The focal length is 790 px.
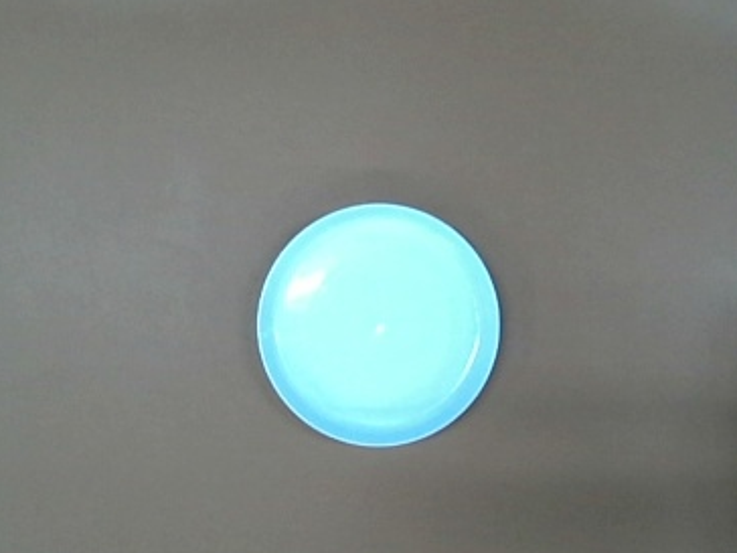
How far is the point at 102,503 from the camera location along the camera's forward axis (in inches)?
24.10

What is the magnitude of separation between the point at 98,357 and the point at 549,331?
357mm

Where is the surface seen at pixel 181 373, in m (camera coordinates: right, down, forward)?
(-0.148, 0.077, 0.618)

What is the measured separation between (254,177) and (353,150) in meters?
0.081

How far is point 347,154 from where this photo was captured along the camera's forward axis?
2.060 feet

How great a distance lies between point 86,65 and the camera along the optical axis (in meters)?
0.636

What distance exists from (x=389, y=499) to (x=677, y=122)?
1.232 feet

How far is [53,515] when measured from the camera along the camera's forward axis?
61.2 centimetres

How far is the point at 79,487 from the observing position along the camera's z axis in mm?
613

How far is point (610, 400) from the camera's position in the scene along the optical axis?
611mm

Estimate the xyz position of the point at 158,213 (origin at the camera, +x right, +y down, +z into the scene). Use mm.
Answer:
(-165, -49, 627)

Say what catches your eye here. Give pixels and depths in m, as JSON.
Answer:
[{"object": "blue plate", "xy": [381, 325], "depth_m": 0.612}]

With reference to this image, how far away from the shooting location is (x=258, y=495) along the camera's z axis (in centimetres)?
61.0

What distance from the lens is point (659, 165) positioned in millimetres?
624

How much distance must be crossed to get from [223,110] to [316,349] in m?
0.203
